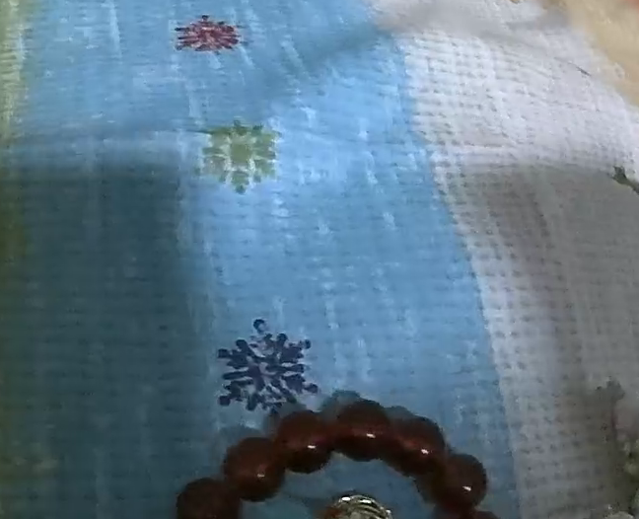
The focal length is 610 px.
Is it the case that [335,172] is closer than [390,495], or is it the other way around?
[390,495]

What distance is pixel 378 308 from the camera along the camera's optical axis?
0.148 metres

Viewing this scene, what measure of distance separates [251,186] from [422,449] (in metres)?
0.077

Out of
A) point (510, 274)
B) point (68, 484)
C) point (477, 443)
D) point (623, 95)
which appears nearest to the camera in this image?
point (68, 484)

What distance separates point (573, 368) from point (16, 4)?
205 millimetres

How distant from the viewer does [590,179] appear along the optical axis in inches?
7.71

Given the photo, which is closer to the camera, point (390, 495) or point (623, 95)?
point (390, 495)

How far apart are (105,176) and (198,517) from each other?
0.286 feet

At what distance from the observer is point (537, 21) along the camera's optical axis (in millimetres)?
248

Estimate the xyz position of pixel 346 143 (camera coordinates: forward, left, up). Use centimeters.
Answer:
(17.2, -0.9, 3.3)

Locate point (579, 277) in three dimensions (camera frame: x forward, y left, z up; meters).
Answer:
(0.172, -0.079, -0.001)

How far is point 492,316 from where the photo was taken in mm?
156

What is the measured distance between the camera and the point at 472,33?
0.219m

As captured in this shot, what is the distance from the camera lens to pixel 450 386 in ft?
0.468

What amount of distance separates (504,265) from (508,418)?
0.142ft

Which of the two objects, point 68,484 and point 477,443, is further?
point 477,443

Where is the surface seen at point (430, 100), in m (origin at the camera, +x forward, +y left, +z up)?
(0.190, -0.037, 0.052)

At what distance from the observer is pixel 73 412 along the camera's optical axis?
0.376 feet

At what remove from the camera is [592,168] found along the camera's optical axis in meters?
0.200

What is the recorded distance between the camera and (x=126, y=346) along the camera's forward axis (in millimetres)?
126

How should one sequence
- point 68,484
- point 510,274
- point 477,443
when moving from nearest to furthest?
point 68,484, point 477,443, point 510,274

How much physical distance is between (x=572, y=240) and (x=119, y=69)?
0.143 metres

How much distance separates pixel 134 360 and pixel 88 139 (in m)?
0.064
